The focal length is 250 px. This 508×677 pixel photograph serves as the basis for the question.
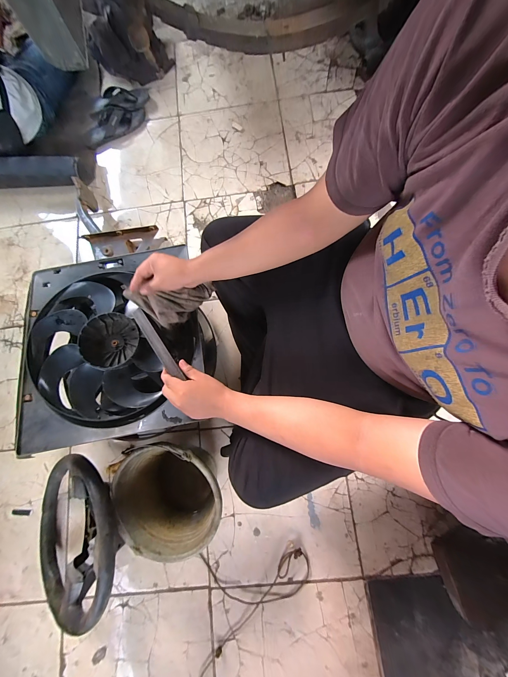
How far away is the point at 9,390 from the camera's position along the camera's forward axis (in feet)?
2.439

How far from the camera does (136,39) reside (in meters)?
0.538

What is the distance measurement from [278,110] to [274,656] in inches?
64.06

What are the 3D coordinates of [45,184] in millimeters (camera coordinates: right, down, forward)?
(-745, -549, 876)

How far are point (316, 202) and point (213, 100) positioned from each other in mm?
959

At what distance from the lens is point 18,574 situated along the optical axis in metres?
0.635

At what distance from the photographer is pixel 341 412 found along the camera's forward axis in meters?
0.405

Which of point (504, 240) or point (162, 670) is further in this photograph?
point (162, 670)

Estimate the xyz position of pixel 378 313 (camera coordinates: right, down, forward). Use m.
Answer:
(0.179, -0.035, 0.358)

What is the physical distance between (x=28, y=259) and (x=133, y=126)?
630mm

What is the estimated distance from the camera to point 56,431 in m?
0.514

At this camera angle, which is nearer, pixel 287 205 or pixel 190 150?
pixel 287 205

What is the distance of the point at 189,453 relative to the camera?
55.0 cm

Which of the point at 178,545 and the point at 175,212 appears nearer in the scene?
the point at 178,545

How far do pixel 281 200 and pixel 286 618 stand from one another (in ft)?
3.975

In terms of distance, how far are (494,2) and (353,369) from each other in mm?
416

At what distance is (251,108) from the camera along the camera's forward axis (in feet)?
3.092

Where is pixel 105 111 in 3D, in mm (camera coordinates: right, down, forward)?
(-561, -856, 932)

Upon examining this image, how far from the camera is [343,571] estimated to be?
0.620 m

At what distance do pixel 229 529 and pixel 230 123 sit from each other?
1354 millimetres

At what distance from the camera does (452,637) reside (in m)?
0.555

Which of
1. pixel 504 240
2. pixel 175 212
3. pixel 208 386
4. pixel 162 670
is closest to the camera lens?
pixel 504 240

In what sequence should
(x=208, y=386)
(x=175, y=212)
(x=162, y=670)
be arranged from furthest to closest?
(x=175, y=212), (x=162, y=670), (x=208, y=386)
